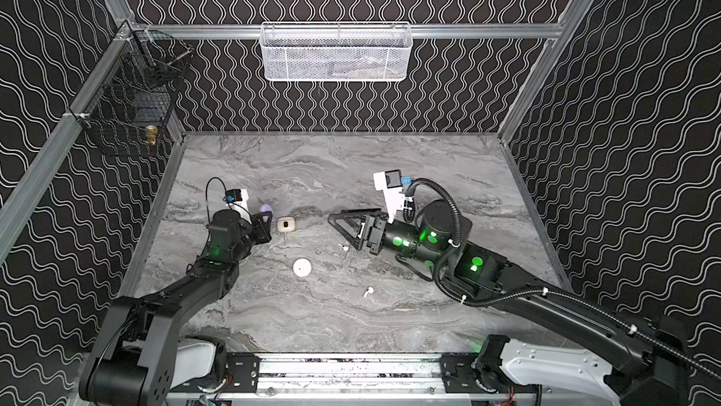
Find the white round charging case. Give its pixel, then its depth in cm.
(301, 267), 90.1 cm
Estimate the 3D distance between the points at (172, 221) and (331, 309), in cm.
52.9
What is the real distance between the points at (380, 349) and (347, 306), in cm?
12.2
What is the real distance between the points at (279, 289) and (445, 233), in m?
0.53
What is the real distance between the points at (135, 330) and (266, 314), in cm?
41.6
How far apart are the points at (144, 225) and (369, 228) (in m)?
0.80
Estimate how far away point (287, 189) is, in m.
1.08
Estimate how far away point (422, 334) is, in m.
0.82
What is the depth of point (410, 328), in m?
0.82
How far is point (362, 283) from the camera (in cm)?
89.3
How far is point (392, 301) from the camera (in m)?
0.86
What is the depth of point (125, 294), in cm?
92.0
